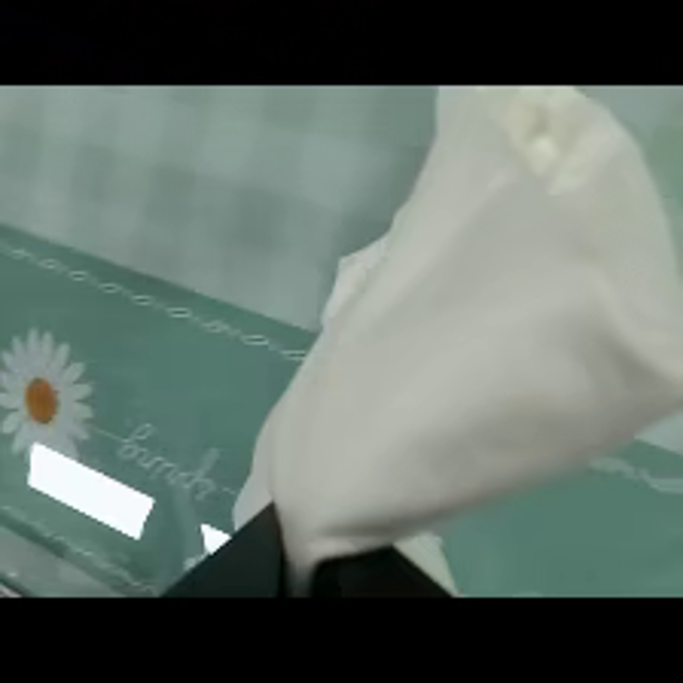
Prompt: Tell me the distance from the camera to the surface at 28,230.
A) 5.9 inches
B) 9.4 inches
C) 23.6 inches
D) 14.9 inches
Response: C)

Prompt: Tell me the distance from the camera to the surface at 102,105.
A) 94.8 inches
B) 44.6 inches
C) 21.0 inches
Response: C)

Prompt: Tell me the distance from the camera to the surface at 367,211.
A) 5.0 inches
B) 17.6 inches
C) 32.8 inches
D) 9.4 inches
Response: B)

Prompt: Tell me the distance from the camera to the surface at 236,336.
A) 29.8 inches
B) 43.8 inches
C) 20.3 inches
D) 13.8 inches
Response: C)

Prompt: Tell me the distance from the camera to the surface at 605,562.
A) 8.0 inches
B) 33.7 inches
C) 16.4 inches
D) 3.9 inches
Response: C)

